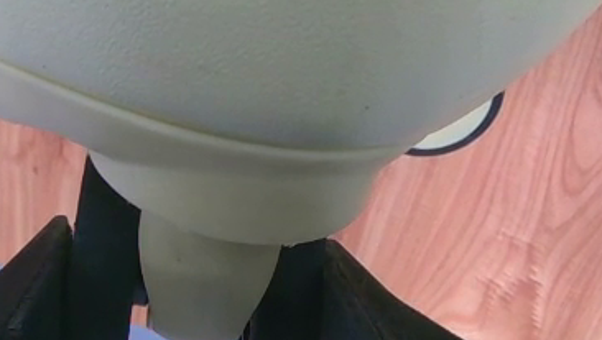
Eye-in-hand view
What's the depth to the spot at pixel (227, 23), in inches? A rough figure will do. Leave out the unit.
3
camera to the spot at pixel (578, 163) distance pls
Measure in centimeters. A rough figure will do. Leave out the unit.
32
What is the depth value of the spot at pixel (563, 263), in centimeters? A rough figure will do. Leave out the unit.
34
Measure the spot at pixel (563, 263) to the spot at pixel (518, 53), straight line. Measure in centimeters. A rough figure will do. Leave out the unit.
28
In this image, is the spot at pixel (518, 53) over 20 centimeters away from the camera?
no
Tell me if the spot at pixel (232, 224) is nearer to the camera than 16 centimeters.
yes
